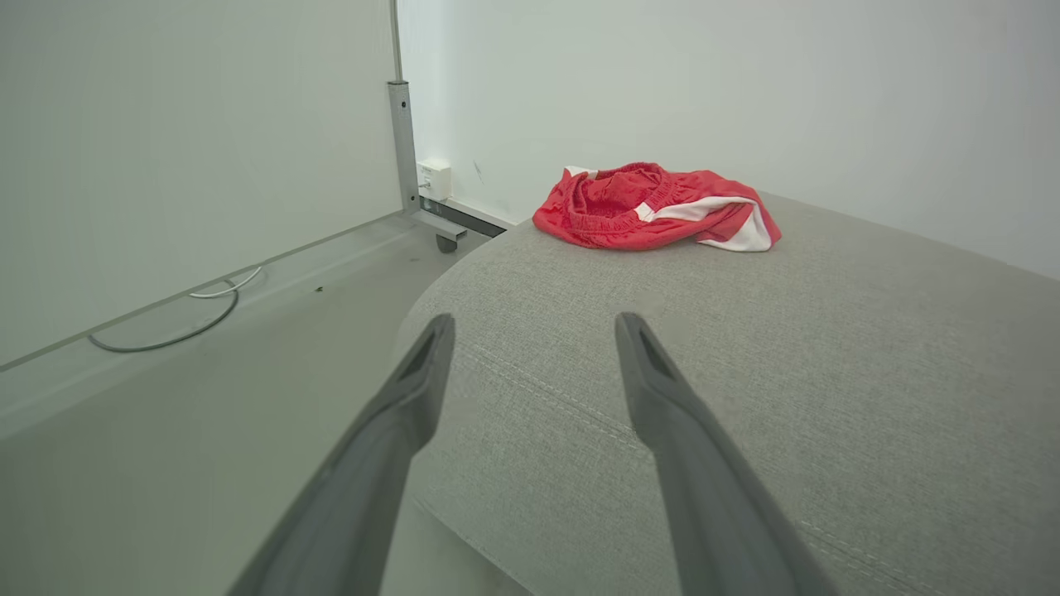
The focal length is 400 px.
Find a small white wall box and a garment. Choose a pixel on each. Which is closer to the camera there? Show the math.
Small white wall box: pixel (432, 172), depth ≈ 106.4 cm
Garment: pixel (631, 208), depth ≈ 41.0 cm
Depths: 41.0 < 106.4
Answer: garment
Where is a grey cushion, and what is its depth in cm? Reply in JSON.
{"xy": [859, 340], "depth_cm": 27.8}
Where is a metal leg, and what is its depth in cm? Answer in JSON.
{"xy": [447, 245], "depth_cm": 99.4}
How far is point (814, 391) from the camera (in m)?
0.25
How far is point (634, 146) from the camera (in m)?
0.79
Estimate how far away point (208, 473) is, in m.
0.48
